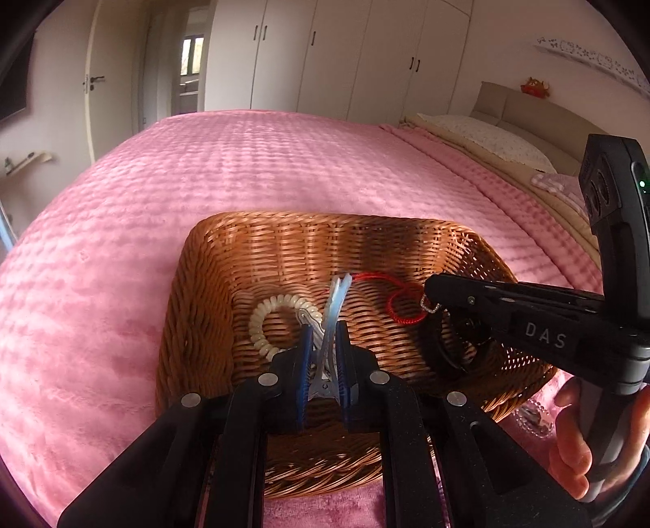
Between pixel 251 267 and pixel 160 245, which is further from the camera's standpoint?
pixel 160 245

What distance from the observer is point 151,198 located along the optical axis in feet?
0.953

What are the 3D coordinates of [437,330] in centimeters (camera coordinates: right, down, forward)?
(8.3, 4.6, 16.9)

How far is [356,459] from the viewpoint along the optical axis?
8.0cm

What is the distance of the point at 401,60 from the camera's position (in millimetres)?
1429

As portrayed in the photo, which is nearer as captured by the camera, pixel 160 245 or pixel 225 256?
pixel 225 256

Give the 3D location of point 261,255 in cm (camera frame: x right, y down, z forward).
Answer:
(-5.3, -1.2, 20.4)

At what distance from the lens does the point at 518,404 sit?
104 millimetres

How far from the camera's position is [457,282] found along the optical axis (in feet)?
0.448

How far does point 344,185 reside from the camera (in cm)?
41.6

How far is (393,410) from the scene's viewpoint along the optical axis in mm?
59

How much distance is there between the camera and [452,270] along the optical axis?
259 mm

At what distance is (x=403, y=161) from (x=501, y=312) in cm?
66.9

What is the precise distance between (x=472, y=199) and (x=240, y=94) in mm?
1702

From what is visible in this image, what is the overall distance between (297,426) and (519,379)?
0.537 ft

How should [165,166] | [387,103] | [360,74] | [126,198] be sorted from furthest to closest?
[387,103] → [360,74] → [165,166] → [126,198]

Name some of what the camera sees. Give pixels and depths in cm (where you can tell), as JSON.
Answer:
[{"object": "wicker basket", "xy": [244, 243], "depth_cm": 19.6}, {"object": "cream spiral hair tie", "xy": [265, 324]}, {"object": "pale blue hair clip", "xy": [336, 300], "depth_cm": 12.6}]

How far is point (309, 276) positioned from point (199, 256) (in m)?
0.099
